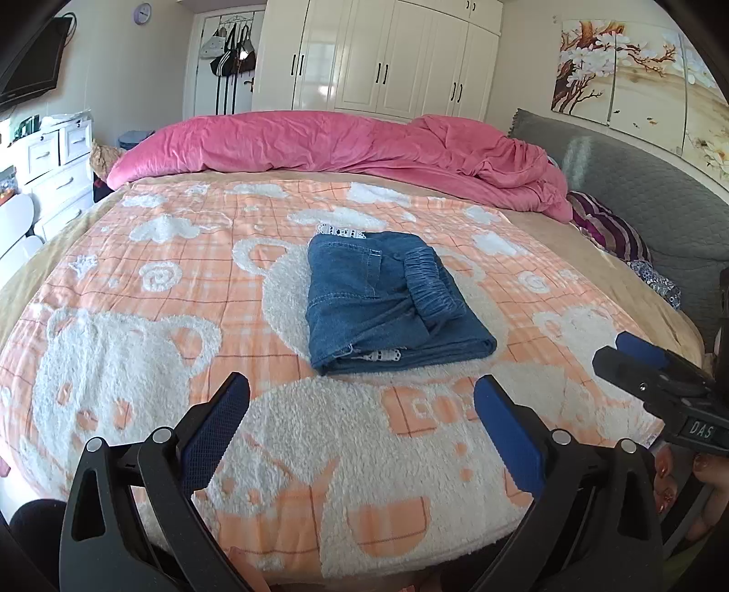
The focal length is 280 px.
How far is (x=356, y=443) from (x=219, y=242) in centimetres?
33.2

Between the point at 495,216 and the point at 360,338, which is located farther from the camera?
the point at 495,216

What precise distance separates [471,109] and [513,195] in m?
2.226

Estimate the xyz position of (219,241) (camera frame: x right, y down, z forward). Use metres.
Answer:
(-0.208, -0.087, 0.366)

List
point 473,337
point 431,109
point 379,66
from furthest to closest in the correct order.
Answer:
1. point 431,109
2. point 379,66
3. point 473,337

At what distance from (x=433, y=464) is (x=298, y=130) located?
0.886 metres

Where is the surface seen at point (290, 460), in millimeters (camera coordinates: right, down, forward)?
(-49, 109, 166)

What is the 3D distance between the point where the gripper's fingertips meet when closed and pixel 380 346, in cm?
7.6

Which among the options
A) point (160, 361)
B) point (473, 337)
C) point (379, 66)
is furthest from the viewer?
point (379, 66)

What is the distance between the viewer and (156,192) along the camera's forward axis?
0.506m

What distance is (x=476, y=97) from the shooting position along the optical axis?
215.6 cm

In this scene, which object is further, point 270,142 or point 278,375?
point 270,142

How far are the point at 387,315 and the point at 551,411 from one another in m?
0.196

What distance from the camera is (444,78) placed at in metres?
2.024

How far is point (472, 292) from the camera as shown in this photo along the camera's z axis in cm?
36.9

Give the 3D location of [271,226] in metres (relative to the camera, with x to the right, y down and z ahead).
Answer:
(-0.149, -0.123, 0.433)

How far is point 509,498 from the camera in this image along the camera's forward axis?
0.160 m

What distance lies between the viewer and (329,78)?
6.443 feet

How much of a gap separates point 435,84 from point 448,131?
6.344ft

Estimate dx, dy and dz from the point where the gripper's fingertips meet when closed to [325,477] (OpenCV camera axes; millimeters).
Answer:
(-24, 85, 31)

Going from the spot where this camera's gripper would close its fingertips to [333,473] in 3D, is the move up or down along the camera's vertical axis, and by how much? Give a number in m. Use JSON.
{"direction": "down", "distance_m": 0.083}

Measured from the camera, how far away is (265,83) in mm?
1873

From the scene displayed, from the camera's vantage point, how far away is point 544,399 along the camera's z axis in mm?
229

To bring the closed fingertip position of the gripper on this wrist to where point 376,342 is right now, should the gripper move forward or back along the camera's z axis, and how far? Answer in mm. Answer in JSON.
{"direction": "forward", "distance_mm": 75}

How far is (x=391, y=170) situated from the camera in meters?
0.813

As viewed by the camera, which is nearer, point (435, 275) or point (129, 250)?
point (435, 275)

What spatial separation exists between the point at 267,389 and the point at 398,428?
107 millimetres
